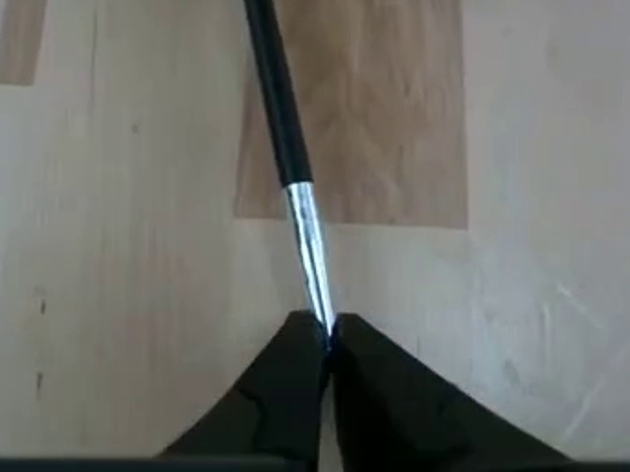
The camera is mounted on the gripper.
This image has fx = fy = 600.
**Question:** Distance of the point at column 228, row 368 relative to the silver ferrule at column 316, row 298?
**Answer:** approximately 2 centimeters

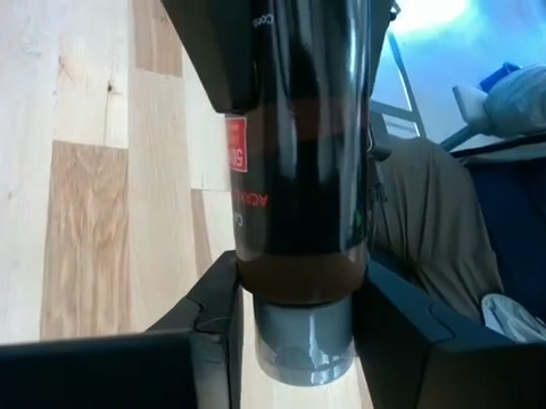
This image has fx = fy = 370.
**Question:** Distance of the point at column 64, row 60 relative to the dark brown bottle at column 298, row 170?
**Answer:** approximately 26 centimeters

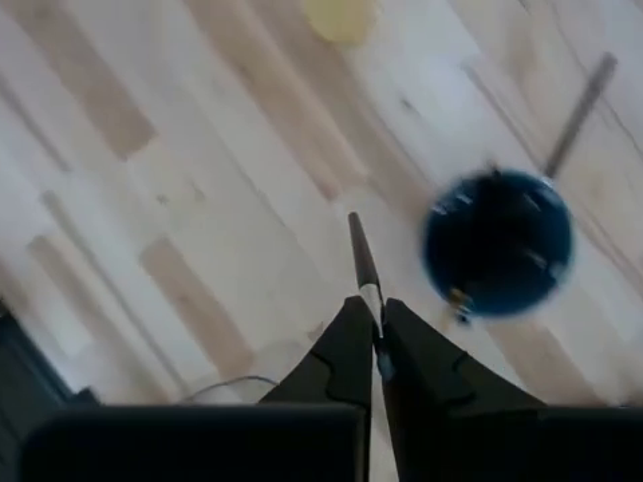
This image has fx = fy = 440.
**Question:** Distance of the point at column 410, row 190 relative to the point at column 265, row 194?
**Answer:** approximately 13 centimeters

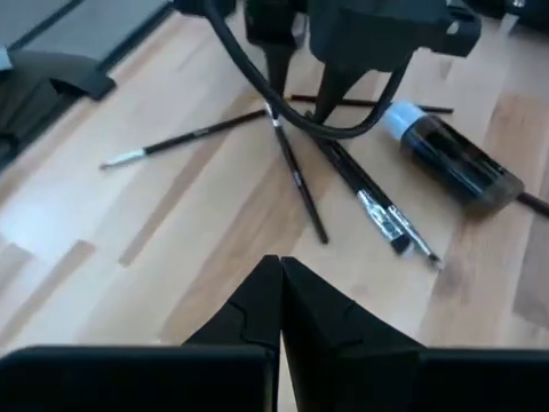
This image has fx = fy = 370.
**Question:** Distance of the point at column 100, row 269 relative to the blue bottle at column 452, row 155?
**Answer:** approximately 24 centimeters

